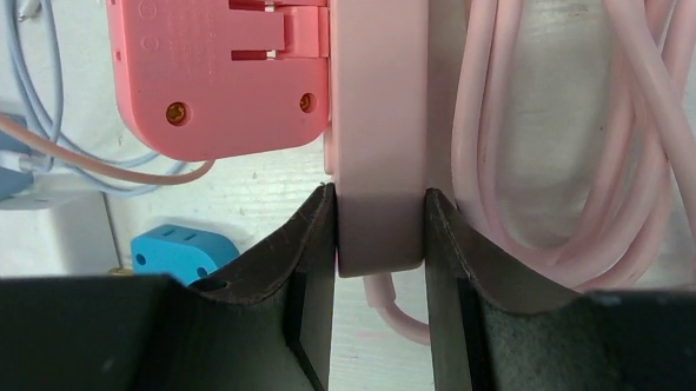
If the pink power strip were moved halfway toward the pink plug, would it then be right of the pink plug in the camera's view?
=> yes
A box must be placed so both the pink plug and the pink power strip are to its left in the image. Which one should it sit just beside, the pink plug or the pink power strip?
=> the pink power strip
